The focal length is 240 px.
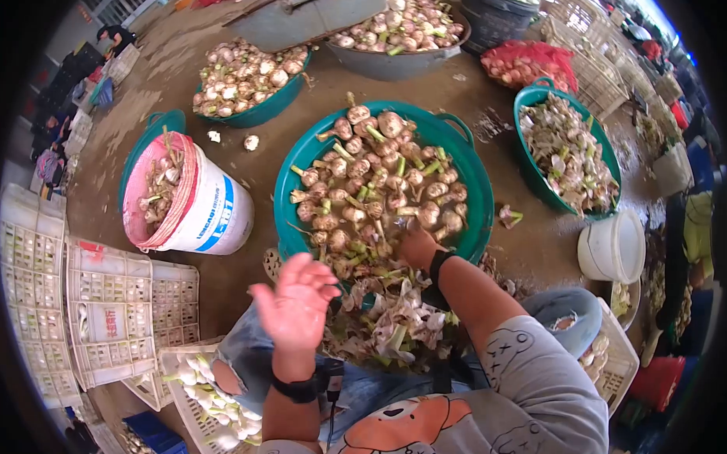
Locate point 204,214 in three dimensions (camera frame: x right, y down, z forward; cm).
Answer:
(-39.3, -3.1, 49.6)

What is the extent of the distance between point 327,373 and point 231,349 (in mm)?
168

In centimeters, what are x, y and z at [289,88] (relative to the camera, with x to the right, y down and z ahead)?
(-25.9, -49.0, 71.3)

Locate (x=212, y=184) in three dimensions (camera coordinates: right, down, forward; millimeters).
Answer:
(-382, -108, 515)

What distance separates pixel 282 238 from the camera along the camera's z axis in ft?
1.84

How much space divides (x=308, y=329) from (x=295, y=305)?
3.6cm

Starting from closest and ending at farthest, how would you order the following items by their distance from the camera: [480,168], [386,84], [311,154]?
[480,168] < [311,154] < [386,84]

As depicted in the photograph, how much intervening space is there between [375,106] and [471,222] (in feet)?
1.36

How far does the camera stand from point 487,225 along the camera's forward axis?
54.0 cm

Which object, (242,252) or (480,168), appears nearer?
(480,168)

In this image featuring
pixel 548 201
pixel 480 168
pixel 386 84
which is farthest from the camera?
pixel 386 84

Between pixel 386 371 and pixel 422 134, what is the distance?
65.8cm

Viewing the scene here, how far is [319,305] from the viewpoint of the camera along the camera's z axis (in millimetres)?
313

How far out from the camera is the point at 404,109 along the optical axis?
62.6 cm

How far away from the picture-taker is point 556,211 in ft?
2.30

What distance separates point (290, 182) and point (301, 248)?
0.596 feet

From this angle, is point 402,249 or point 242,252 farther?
point 242,252

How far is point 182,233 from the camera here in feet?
1.50

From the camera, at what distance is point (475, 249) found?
53.6 centimetres

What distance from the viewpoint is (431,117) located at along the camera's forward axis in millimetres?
605

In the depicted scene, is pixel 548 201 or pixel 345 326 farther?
pixel 548 201

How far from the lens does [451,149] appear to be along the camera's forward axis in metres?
0.62

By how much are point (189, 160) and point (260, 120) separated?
50.2 cm
